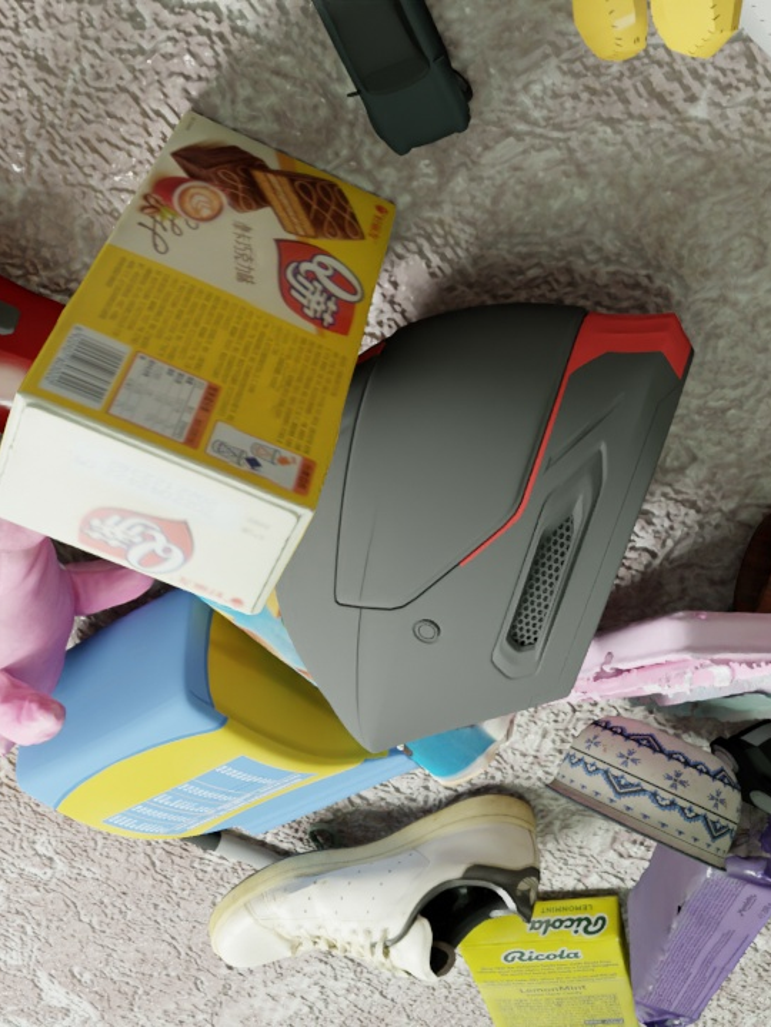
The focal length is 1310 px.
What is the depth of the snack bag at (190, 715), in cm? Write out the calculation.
Endpoints: (16, 773), (415, 766)
Real size: about 25.3 cm
Size in the image = sqrt((415 - 16)^2 + (773 - 766)^2) = 399 px
Depth = focal length * real size / size in the image = 1310 * 25.3 / 399 = 83.1 cm
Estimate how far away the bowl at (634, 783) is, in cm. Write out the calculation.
Endpoints: (570, 745), (740, 822)
Real size: about 11.0 cm
Size in the image = sqrt((740 - 570)^2 + (822 - 745)^2) = 187 px
Depth = focal length * real size / size in the image = 1310 * 11.0 / 187 = 77.1 cm
